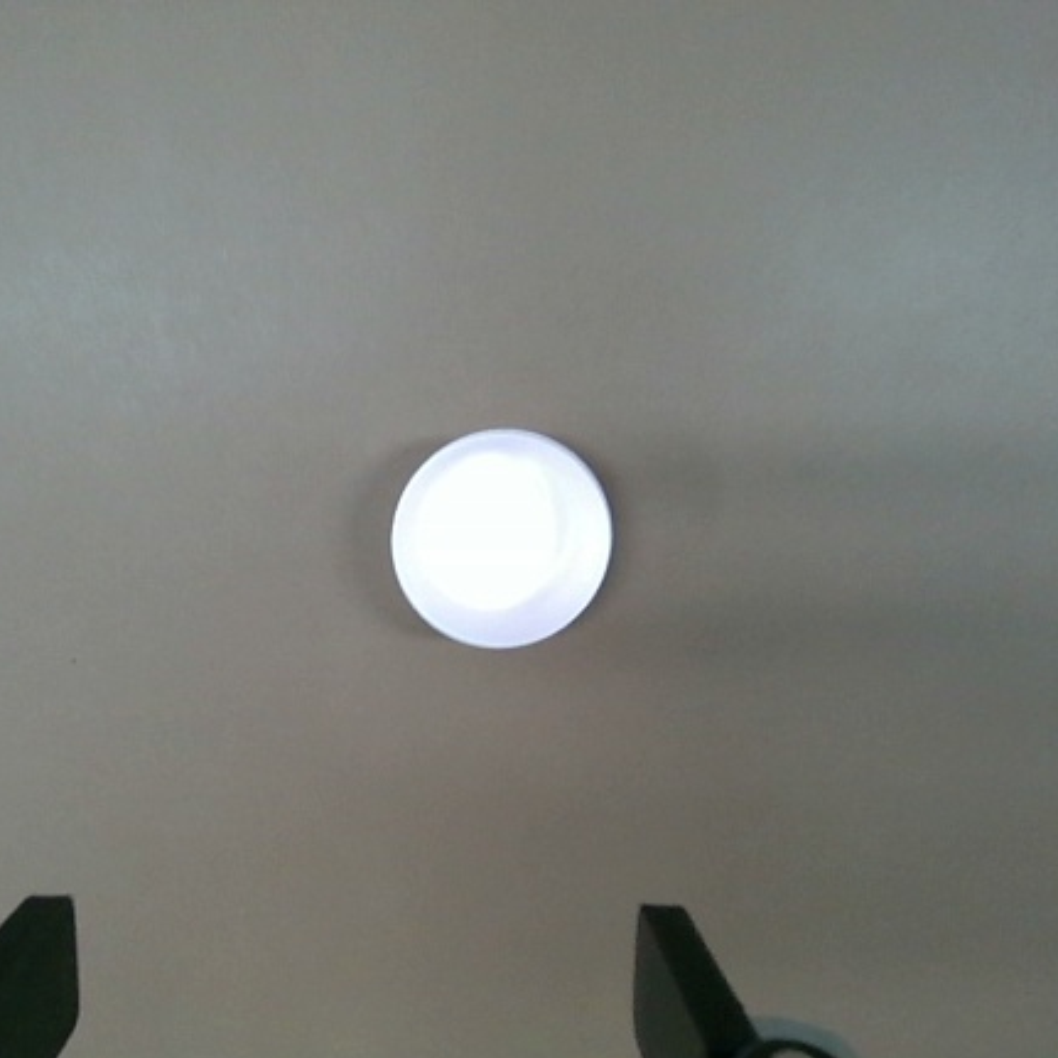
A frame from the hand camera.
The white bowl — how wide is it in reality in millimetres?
128 mm
